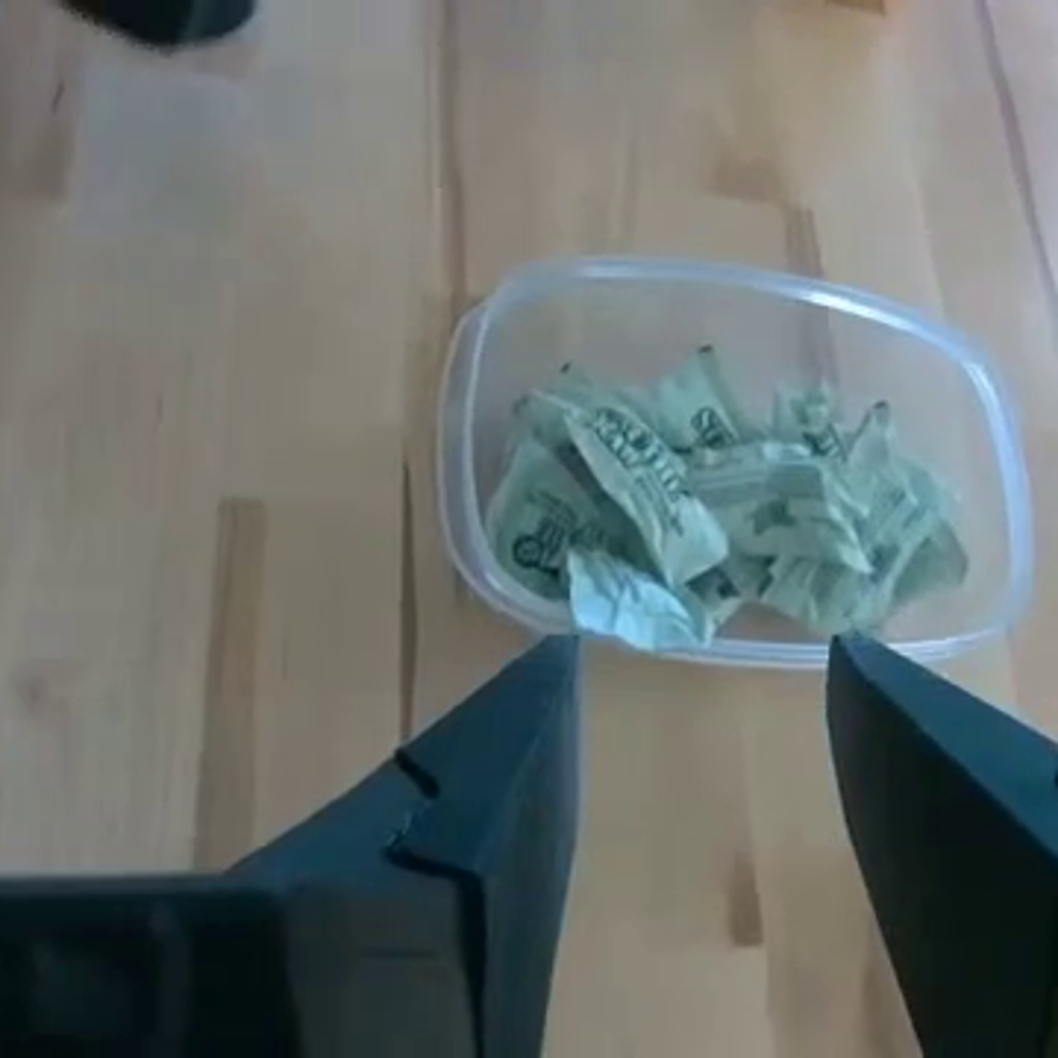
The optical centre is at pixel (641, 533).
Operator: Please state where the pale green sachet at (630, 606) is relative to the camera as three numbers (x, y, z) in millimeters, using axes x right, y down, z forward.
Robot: (-2, 17, 197)
